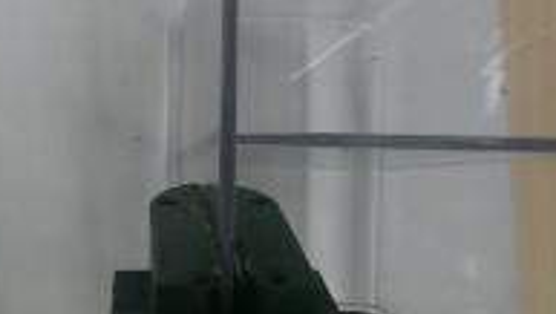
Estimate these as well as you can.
Let me know the depth of the spot at pixel x=56, y=182.
[A] 38 millimeters
[B] 78 millimeters
[C] 332 millimeters
[D] 161 millimeters
D
how far away is the spot at pixel x=254, y=231 from the camera in this shot
[A] 148 millimeters
[B] 372 millimeters
[C] 235 millimeters
[D] 93 millimeters
D
Which of the spot at pixel x=344, y=4 and the spot at pixel x=79, y=96 is the camera farther from?
[A] the spot at pixel x=79, y=96
[B] the spot at pixel x=344, y=4
B
Need depth of the spot at pixel x=64, y=191 from the camera.
[A] 322 millimeters
[B] 638 millimeters
[C] 162 millimeters
C
Camera-to-spot at pixel x=393, y=174 range?
[A] 142 millimeters
[B] 227 millimeters
B
From the camera, how far is the spot at pixel x=416, y=200?
[A] 451 millimeters
[B] 1691 millimeters
[C] 873 millimeters
[D] 233 millimeters
D
How far is the spot at pixel x=254, y=231 located from the spot at pixel x=56, y=182?
[A] 45 millimeters
[B] 88 millimeters
B
